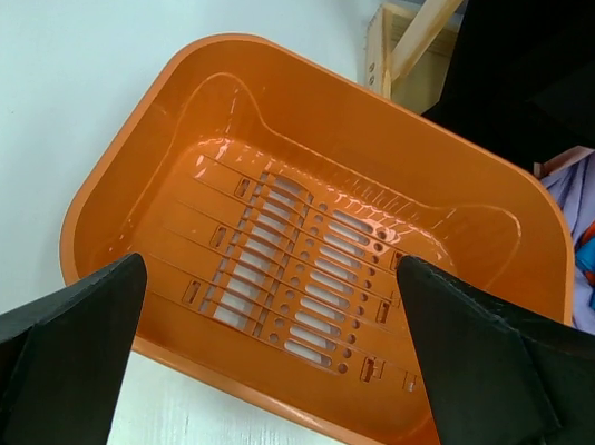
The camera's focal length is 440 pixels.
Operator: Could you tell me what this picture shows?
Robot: An empty orange plastic basket with a slotted bottom sits on a pale surface between two dark gripper fingers, with a wooden item, something black and some lavender fabric near the right edge.
Operator: Depth to the spot at 212,409, please. (Unit: mm) Roughly is fine. Say it as you would aloud.
Robot: four hundred eight millimetres
Operator: Given the spot at 550,393 and the orange basket at 202,86, return the one closer to the camera.
Robot: the spot at 550,393
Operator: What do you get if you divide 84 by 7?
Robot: Dividing 84 by 7 gives 12.
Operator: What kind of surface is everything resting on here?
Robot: It looks like a plain, pale whitish surface.
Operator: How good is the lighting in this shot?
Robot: The scene is evenly and fairly brightly lit, so the main details are easy to make out.
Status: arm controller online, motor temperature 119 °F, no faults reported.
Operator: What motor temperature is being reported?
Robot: 119 °F
